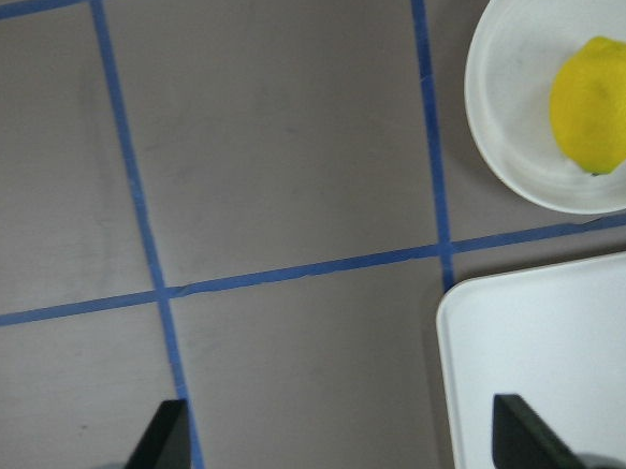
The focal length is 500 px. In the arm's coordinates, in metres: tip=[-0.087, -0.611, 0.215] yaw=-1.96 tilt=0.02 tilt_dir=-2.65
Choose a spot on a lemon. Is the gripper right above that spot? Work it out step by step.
Lemon: at (599, 105)
Going straight down, the gripper lands at: (313, 271)
Error right in the picture ≈ 0.192 m
Error up in the picture ≈ 0.114 m
Picture right, in the arm's axes = (cos(yaw), sin(yaw)) = (cos(-1.96), sin(-1.96)) = (-0.379, -0.925)
Picture up, in the arm's axes = (-sin(yaw), cos(yaw)) = (0.925, -0.379)
Move = error right · picture right + error up · picture up = 0.192 · (-0.379, -0.925) + 0.114 · (0.925, -0.379) = (0.033, -0.221) m
New position = tip + move = (-0.087, -0.611) + (0.033, -0.221) = (-0.054, -0.832) m
Distance to move = √(0.033² + (-0.221)²) = 0.223 m
Lined up (within 0.02 m)? 0.223 ≥ 0.02, so no
